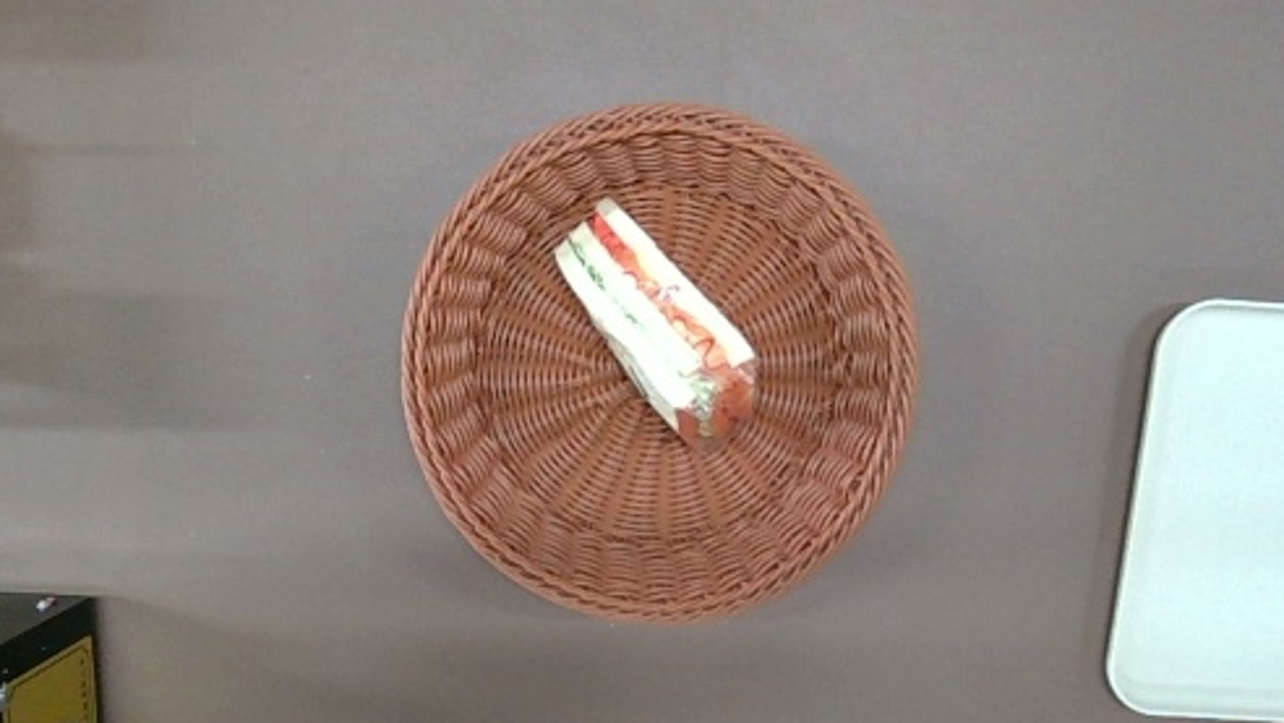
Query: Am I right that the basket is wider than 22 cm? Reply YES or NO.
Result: YES
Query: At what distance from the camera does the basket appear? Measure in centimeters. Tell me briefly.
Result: Its depth is about 62.8 cm.
